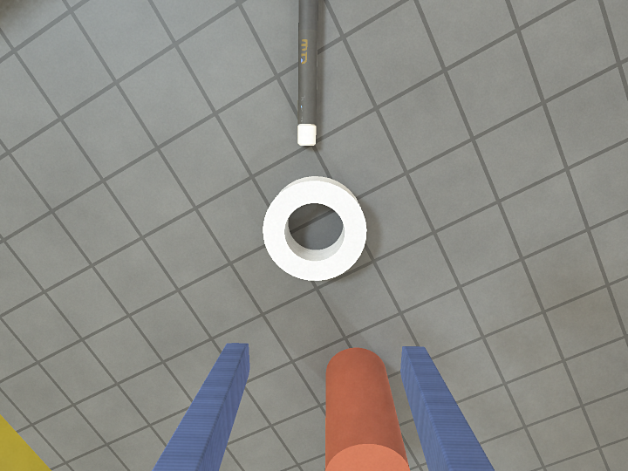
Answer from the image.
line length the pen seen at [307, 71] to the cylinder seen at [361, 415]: 0.171 metres
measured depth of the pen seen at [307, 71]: 0.180 metres
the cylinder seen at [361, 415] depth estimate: 0.179 metres
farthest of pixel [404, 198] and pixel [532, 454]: pixel [532, 454]
